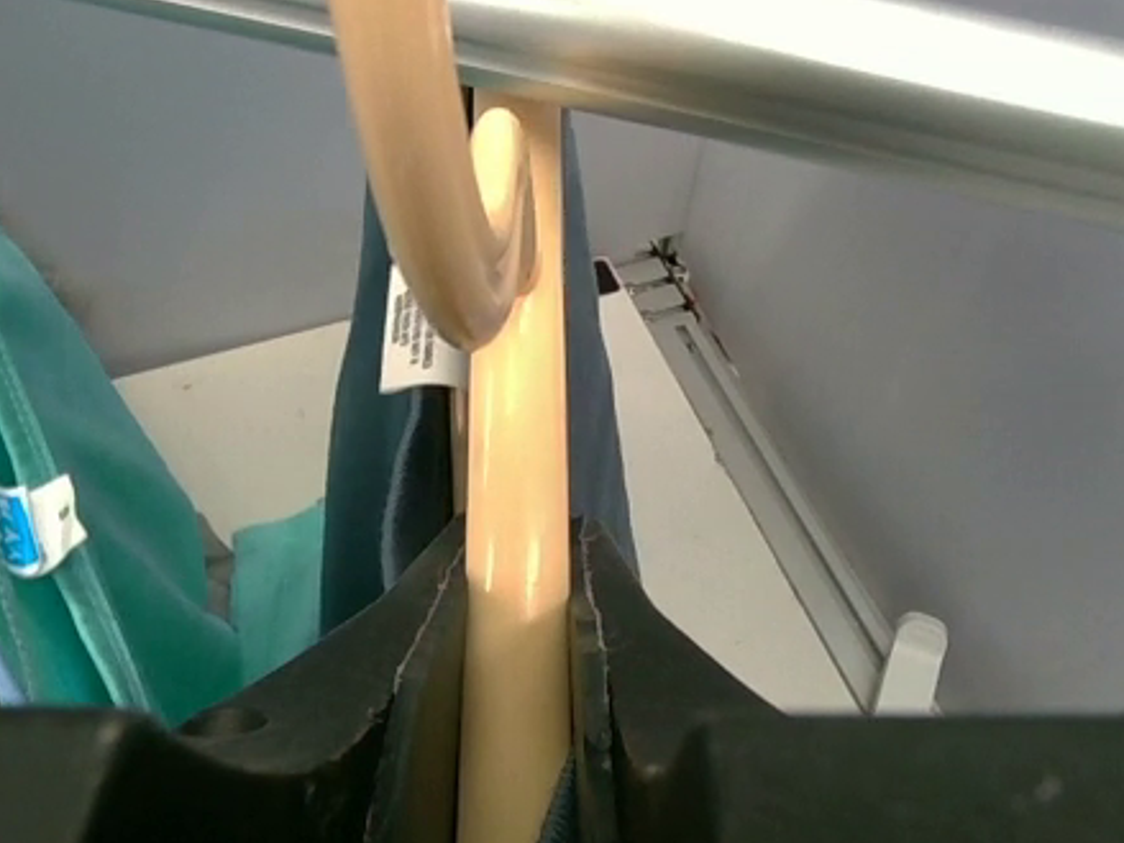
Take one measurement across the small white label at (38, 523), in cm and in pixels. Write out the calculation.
True span ≈ 2.1 cm
Edge pixels: (31, 491), (48, 568)
Span in pixels = sqrt((48 - 31)^2 + (568 - 491)^2) = 79 px
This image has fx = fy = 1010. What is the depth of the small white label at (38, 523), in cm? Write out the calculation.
Distance = focal length * true span / span in pixels = 1010 * 2.1 / 79 = 26.8 cm
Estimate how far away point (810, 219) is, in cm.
63.5
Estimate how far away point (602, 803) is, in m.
0.074
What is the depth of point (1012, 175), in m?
0.110
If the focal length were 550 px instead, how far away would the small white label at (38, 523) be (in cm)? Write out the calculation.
Distance = focal length * true span / span in pixels = 550 * 2.1 / 79 = 14.6 cm
